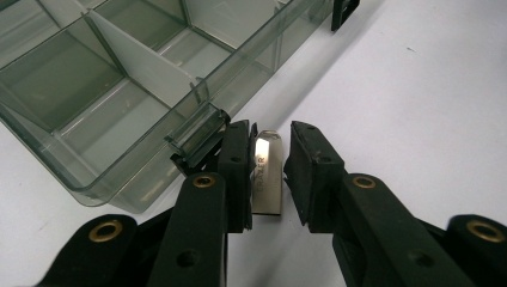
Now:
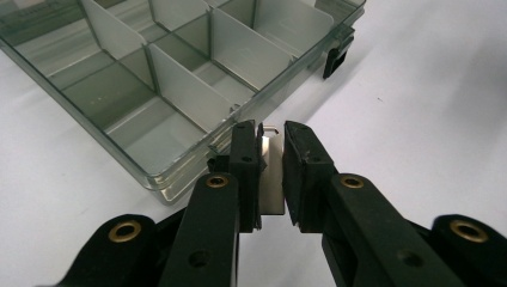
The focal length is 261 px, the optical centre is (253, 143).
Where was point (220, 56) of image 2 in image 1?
[197, 20]
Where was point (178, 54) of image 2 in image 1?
[140, 22]
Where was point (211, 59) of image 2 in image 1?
[188, 25]
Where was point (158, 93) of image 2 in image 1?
[125, 74]
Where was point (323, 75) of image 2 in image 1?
[331, 27]
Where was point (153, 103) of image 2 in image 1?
[122, 87]
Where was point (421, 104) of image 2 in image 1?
[469, 49]
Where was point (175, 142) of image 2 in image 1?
hidden
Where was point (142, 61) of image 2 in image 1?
[90, 35]
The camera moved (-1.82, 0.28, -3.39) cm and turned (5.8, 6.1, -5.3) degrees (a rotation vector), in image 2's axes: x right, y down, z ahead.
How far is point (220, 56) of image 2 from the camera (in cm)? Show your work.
In image 1: (197, 20)
Lens distortion: small
With the camera's turn undone = (197, 20) rotated by (-5.8, -6.1, 5.3) degrees = (181, 42)
Parallax in x = 181 - 220 = -39 px
Pixels from centre = 181 - 253 = -72 px
Depth = (focal length × move right - pixels from centre × move ahead) / parallax = (261 × (-1.82) - (-72) × (-3.39)) / (-39) = (-475.02 - 244.08) / (-39) = -719.1 / (-39) = 18.4 cm
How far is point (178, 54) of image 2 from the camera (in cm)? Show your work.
In image 1: (140, 22)
Lens distortion: small
With the camera's turn undone = (140, 22) rotated by (-5.8, -6.1, 5.3) degrees = (122, 37)
Parallax in x = 122 - 178 = -56 px
Pixels from centre = 122 - 253 = -131 px
Depth = (focal length × move right - pixels from centre × move ahead) / parallax = (261 × (-1.82) - (-131) × (-3.39)) / (-56) = (-475.02 - 444.09) / (-56) = -919.11 / (-56) = 16.4 cm
